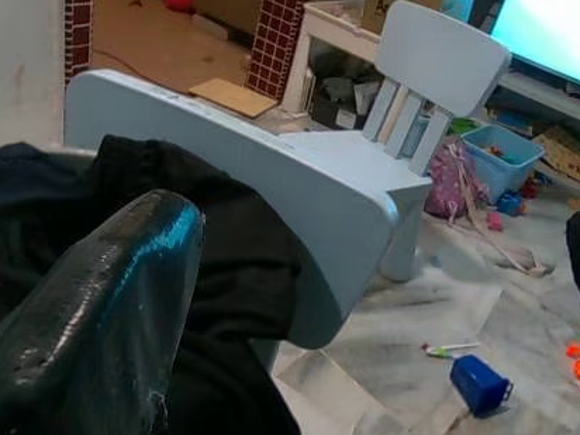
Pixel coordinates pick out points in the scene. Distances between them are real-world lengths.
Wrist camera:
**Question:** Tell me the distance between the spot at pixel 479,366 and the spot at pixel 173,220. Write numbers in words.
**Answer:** one thousand two hundred seventy millimetres

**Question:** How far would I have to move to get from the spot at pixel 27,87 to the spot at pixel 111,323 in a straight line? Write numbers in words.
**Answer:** one thousand four hundred ninety-one millimetres

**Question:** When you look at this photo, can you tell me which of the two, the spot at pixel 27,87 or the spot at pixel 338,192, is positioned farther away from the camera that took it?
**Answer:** the spot at pixel 27,87

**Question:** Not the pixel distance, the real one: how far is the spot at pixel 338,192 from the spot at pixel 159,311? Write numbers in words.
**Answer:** four hundred sixty-five millimetres

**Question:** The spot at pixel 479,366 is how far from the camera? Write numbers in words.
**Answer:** one thousand two hundred thirty-five millimetres

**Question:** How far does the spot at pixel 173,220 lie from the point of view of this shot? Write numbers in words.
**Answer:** ninety millimetres

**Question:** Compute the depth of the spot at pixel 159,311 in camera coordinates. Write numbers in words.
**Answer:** eighty-five millimetres

